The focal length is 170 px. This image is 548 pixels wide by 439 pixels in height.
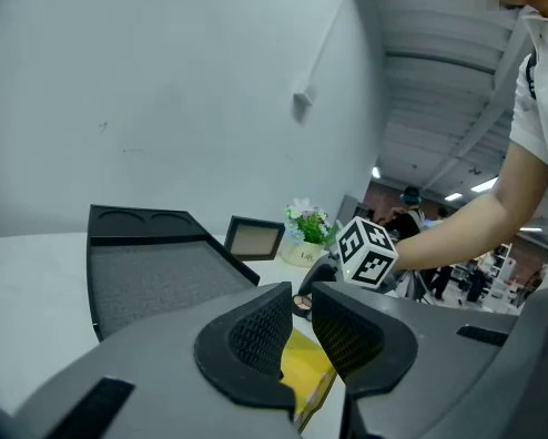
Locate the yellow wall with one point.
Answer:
[311, 375]

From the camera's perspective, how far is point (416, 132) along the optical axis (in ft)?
6.46

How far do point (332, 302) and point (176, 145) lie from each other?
43.4 cm

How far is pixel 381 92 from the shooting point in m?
1.22

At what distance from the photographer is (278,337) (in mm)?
99

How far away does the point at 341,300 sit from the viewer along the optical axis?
0.259 ft

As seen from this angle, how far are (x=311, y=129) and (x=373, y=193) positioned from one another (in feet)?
13.67

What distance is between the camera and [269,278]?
1.273 feet

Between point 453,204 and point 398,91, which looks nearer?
point 398,91

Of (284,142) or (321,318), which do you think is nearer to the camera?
(321,318)

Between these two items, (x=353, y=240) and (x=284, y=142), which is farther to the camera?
(x=284, y=142)

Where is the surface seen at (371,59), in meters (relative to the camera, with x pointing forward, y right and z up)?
(0.814, 0.712, 1.229)

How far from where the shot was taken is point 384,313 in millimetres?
61

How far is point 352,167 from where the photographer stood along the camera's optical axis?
130.3 cm

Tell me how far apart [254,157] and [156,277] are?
0.45 metres

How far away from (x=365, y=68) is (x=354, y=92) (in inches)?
11.34

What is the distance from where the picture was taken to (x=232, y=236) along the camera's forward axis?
1.252 feet

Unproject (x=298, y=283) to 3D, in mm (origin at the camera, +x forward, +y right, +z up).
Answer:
(406, 59, -160)
